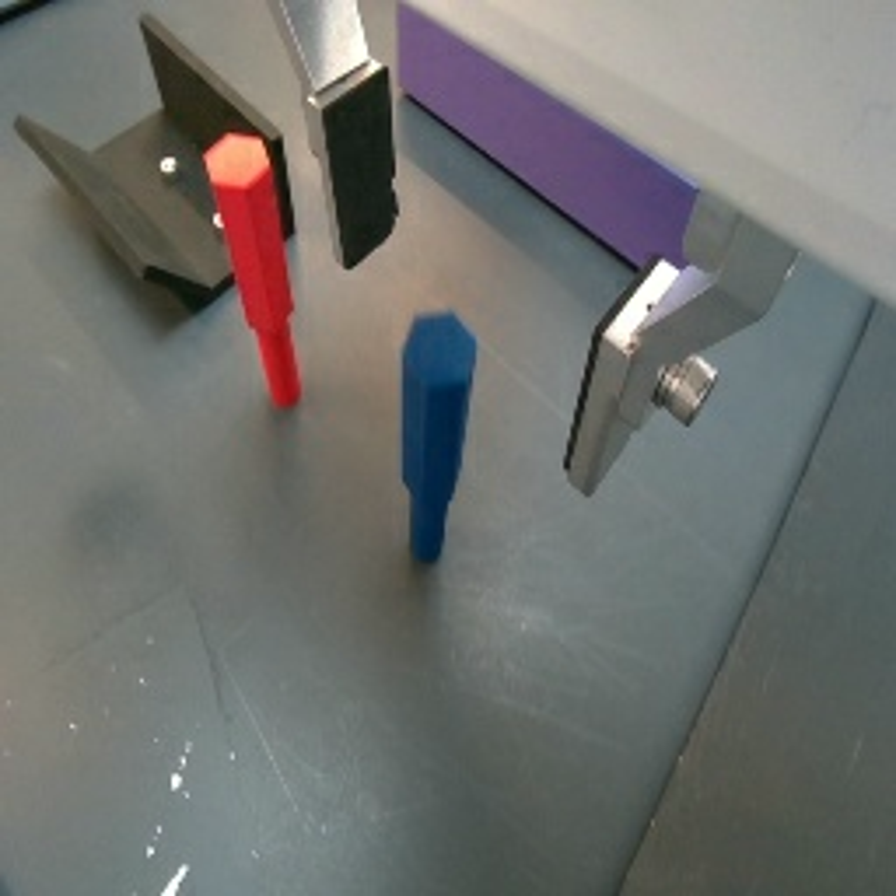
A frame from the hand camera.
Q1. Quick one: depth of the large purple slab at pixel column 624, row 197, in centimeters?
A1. It's roughly 29.8 cm from the lens.

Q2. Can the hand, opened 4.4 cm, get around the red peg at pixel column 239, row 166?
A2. Yep

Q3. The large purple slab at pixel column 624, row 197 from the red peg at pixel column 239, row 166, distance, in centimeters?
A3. Estimated: 20.6 cm.

